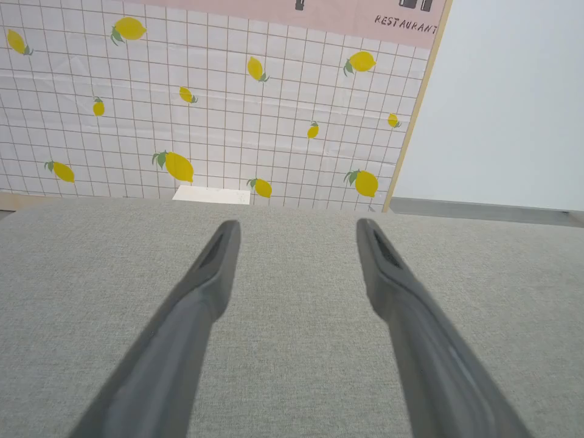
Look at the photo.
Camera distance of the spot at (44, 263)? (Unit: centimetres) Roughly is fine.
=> 29 centimetres
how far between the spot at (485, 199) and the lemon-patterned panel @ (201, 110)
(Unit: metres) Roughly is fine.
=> 1.18 metres
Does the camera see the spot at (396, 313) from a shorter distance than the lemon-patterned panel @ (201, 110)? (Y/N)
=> Y
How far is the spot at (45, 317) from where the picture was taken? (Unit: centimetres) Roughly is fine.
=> 23 centimetres
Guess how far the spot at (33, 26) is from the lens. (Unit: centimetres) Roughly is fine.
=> 66 centimetres
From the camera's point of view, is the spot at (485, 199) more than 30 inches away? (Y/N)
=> Y
